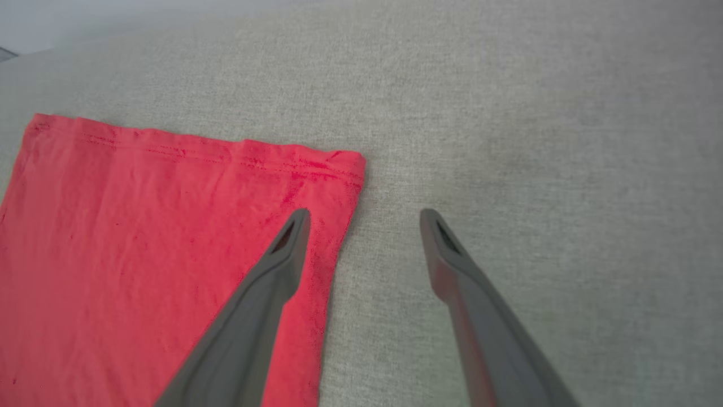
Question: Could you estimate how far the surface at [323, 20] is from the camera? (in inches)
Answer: 8.2

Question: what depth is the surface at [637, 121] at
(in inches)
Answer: 5.4

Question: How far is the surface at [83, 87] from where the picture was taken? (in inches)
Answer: 10.2

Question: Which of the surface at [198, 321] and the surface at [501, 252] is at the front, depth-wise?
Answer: surface at [501, 252]

